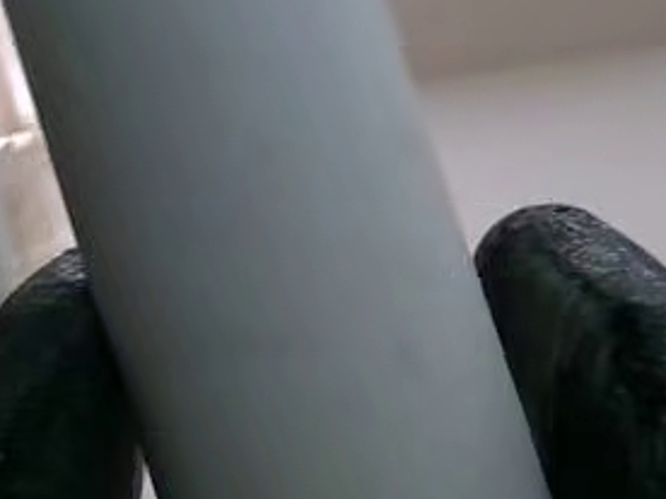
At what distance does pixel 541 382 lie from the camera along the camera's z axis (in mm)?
78

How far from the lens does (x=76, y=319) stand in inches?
2.91

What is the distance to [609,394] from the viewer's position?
70mm

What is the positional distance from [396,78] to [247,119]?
0.015 meters

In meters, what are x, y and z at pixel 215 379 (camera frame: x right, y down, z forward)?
(-0.008, 0.009, 0.071)

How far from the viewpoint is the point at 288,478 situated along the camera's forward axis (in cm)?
7.0

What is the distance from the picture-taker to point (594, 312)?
0.238ft

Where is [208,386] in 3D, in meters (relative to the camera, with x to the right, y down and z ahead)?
(-0.009, 0.010, 0.071)

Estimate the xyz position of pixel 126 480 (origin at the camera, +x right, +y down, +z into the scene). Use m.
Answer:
(-0.016, 0.018, 0.076)

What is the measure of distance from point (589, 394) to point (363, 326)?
0.017 m

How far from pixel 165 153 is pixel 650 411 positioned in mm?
37

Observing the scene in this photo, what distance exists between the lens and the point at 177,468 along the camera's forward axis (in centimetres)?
7.4

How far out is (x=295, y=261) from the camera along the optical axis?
0.224ft

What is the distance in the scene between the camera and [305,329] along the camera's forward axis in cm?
6.9

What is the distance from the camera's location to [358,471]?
0.231 feet
